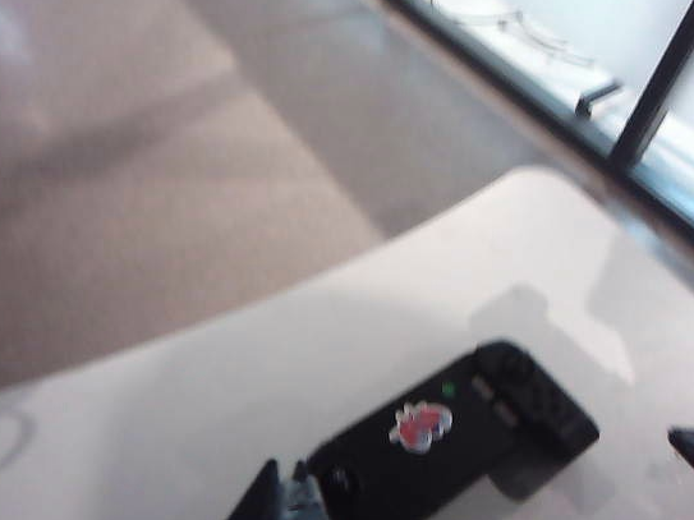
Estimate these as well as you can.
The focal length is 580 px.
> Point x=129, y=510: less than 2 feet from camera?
yes
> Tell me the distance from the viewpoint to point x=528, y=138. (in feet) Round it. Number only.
6
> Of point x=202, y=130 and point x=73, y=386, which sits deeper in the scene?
point x=202, y=130
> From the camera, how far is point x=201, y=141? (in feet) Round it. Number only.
6
